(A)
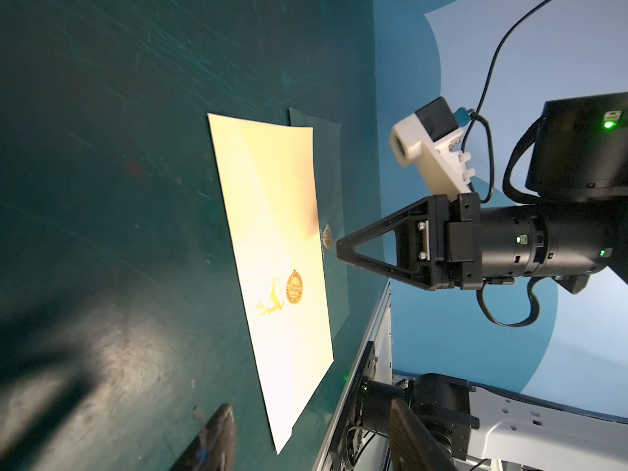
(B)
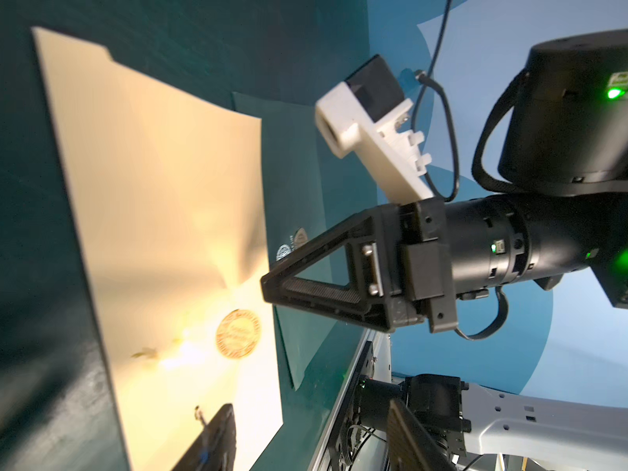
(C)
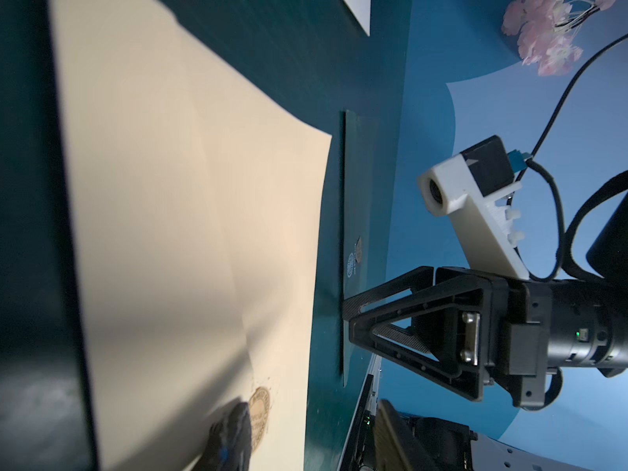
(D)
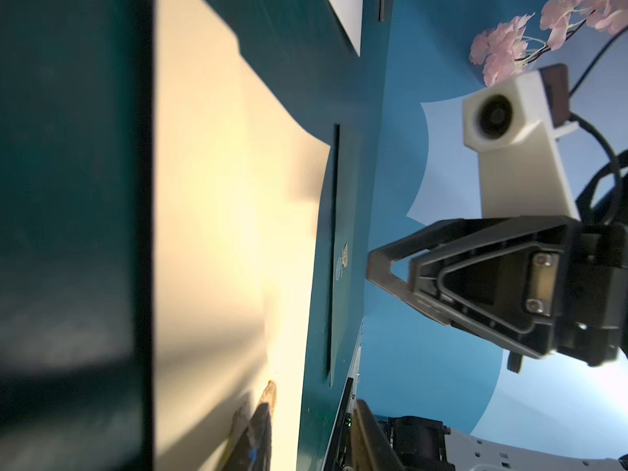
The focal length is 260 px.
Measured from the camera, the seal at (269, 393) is 11.0 centimeters away.
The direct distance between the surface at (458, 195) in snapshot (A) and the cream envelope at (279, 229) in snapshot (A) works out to 13.1 centimeters.
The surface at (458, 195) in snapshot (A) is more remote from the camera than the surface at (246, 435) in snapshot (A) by 2.9 centimeters.
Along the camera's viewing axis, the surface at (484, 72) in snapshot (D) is 45.9 centimeters out.
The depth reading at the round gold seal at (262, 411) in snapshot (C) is 10.8 centimeters.
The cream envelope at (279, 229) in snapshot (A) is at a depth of 19.5 centimeters.
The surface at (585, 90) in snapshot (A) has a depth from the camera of 40.6 centimeters.
